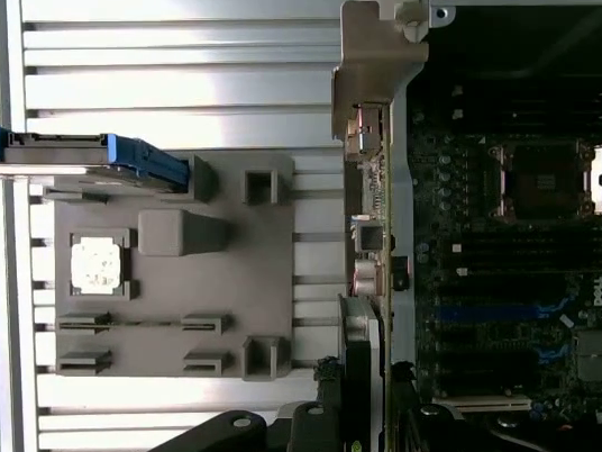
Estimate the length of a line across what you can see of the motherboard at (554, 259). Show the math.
True size ≈ 30.5 cm
Opposite edges: (554, 82), (554, 418)
Size in the image = 418 − 82 = 336 px
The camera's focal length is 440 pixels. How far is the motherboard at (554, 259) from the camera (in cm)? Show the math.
Distance from the camera = focal length × true size / size in the image = 440 × 30.5 / 336 = 39.9 cm
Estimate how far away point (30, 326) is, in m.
0.409
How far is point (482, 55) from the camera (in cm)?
34.0
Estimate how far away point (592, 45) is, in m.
0.326
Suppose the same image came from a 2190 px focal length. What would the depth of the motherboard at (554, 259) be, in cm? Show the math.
Distance from the camera = focal length × true size / size in the image = 2190 × 30.5 / 336 = 198.8 cm
